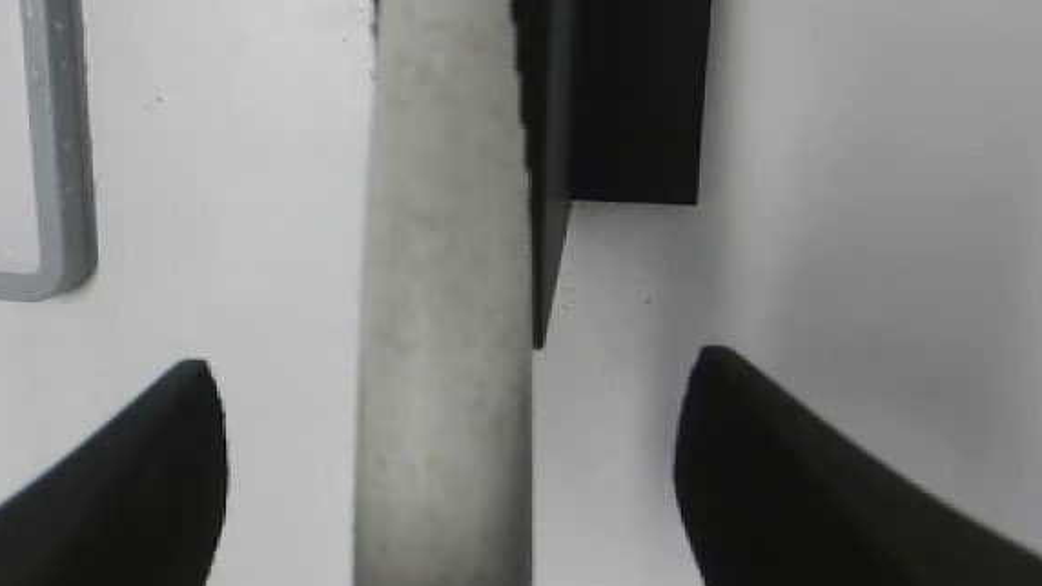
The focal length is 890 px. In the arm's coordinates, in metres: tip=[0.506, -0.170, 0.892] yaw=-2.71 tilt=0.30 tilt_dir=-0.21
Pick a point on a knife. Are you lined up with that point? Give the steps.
Knife: pixel (438, 386)
Spot straight below the gripper: (454, 427)
Gap right in the picture ≈ 0.005 m
Gap up in the picture ≈ 0.020 m
Picture right, in the arm's axes = (cos(yaw), sin(yaw)) = (cos(-2.71), sin(-2.71)) = (-0.908, -0.418)
Picture up, in the arm's axes = (-sin(yaw), cos(yaw)) = (0.418, -0.908)
Move = gap right × picture right + gap up × picture up = 0.005 × (-0.908, -0.418) + 0.020 × (0.418, -0.908) = (0.004, -0.020) m
Target = tip + move = (0.506, -0.170) + (0.004, -0.020) = (0.510, -0.190) m
Length of the move = √(0.004² + (-0.020)²) = 0.02040 m
Lined up (within 0.02 m)? 0.02040 ≥ 0.02, so no
